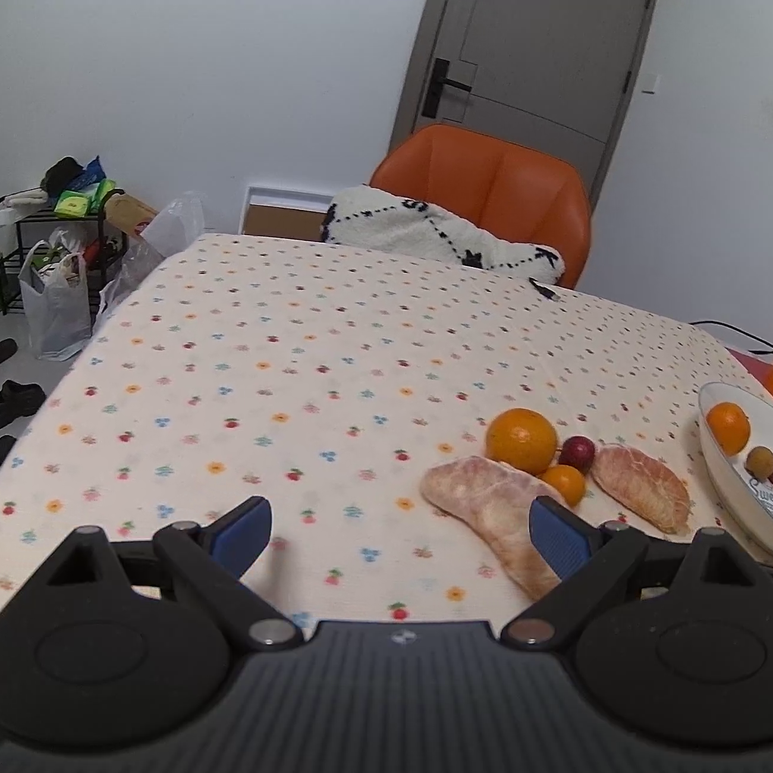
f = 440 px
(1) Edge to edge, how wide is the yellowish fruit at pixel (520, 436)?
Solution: Probably around 37 mm.
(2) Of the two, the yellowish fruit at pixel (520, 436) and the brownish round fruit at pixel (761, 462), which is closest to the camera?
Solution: It looks like the yellowish fruit is nearer.
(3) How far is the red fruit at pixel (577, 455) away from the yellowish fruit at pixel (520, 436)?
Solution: Just about 44 mm.
